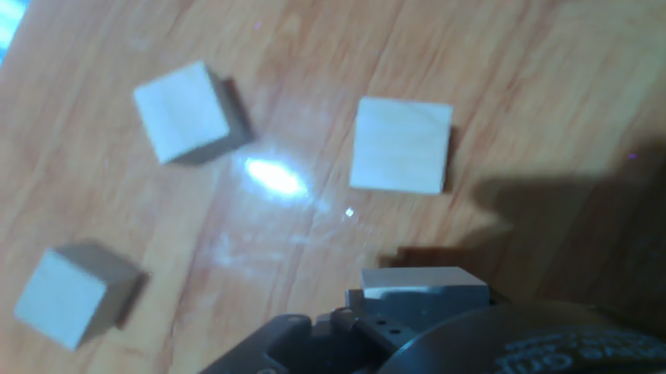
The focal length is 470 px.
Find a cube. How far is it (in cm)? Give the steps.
Pixel: (188, 103)
Opposite edges: (174, 72), (210, 159)
Span in the image = √((210 − 174)² + (159 − 72)²) = 94 px
Physical span ≈ 6.7 cm
Depth = focal length × physical span / span in the image = 470 × 6.7 / 94 = 33.5 cm
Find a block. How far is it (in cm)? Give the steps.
Pixel: (403, 128)
Opposite edges: (355, 141), (447, 151)
Span in the image = √((447 − 355)² + (151 − 141)²) = 93 px
Physical span ≈ 5.0 cm
Depth = focal length × physical span / span in the image = 470 × 5.0 / 93 = 25.3 cm
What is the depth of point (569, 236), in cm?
34.6
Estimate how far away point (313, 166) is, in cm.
35.3
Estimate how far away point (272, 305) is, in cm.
35.6
